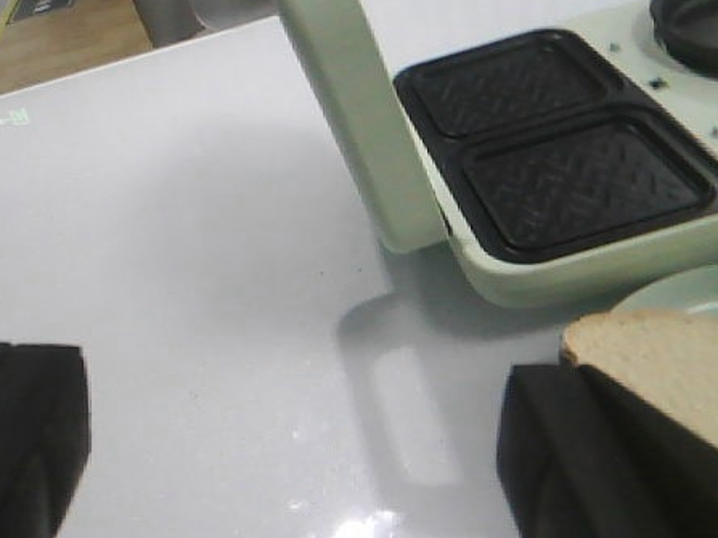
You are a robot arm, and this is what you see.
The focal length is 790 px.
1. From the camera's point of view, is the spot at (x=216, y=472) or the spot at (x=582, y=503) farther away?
the spot at (x=216, y=472)
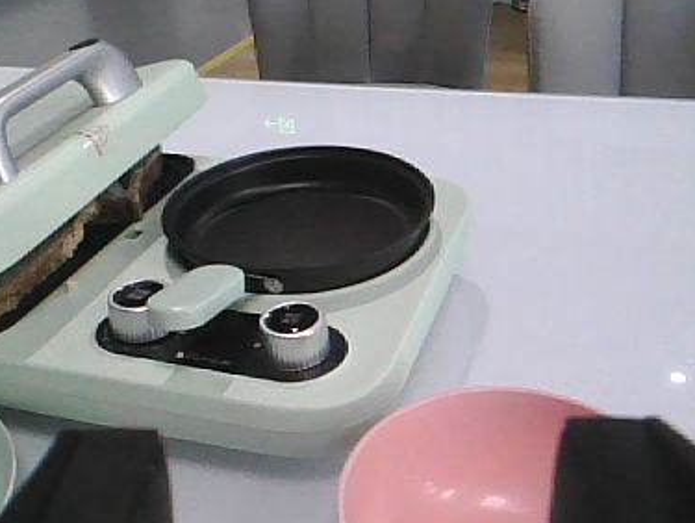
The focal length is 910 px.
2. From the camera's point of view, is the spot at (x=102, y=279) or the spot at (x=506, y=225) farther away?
the spot at (x=506, y=225)
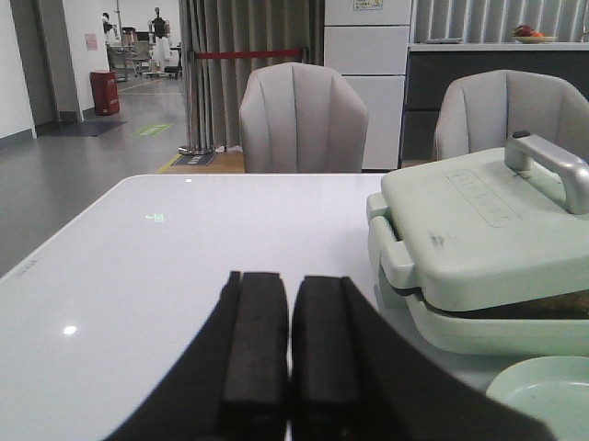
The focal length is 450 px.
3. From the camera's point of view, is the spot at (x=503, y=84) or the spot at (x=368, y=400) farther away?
the spot at (x=503, y=84)
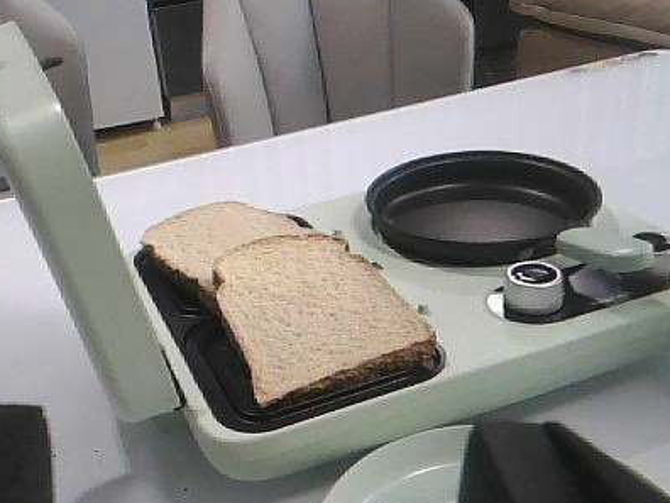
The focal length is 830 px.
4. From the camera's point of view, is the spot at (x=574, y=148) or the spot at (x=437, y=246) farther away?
the spot at (x=574, y=148)
